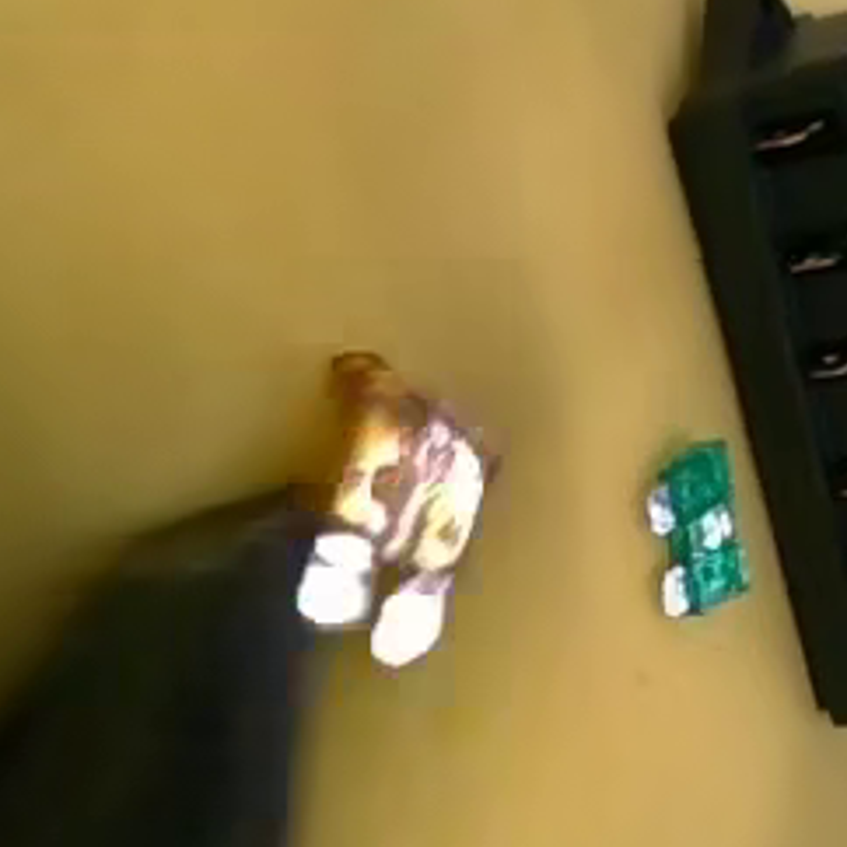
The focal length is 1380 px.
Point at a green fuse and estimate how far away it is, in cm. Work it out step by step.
Position in the image: (694, 498)
Edges: (683, 454), (709, 609)
Apparent size = sqrt((709 - 683)^2 + (609 - 454)^2) = 157 px
Physical size ≈ 1.8 cm
Distance = focal length * physical size / apparent size = 1380 * 1.8 / 157 = 15.8 cm
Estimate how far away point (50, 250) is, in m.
0.078
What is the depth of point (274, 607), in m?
0.070
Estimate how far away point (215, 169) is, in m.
0.092
